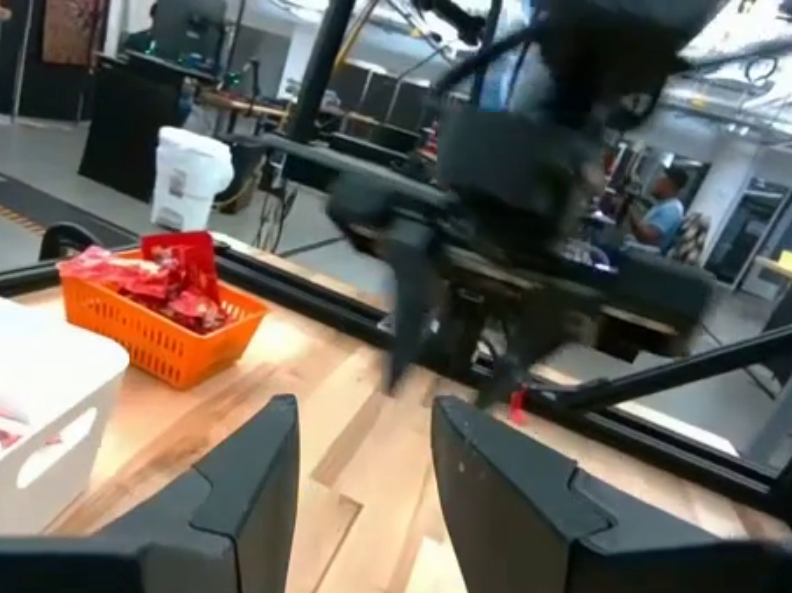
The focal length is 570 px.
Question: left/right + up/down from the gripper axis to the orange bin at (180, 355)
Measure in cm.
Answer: 11.4 to the left, 11.7 down

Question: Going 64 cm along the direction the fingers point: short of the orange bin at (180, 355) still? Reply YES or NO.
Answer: NO

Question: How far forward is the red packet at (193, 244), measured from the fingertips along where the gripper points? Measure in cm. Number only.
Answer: 40.9

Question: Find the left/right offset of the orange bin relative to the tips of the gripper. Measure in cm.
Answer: 11.4 to the left

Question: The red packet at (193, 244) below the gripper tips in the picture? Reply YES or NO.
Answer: NO

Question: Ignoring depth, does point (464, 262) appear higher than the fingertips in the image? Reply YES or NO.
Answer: YES

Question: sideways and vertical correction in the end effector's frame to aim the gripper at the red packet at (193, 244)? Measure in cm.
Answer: 12.3 to the left, 5.5 down

